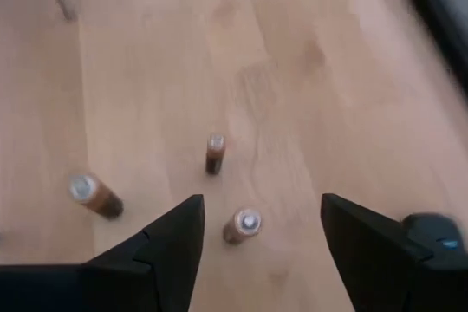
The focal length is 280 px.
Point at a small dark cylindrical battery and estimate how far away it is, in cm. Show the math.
Location: (93, 194)
Opposite edges: (86, 206), (105, 185)
Span in pixels = √((105 - 86)² + (206 - 185)²) = 28 px
Real span ≈ 1.2 cm
Depth = focal length × real span / span in pixels = 280 × 1.2 / 28 = 12.0 cm
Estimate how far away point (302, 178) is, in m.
0.19
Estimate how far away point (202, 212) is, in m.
0.10
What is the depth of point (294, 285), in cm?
16.4
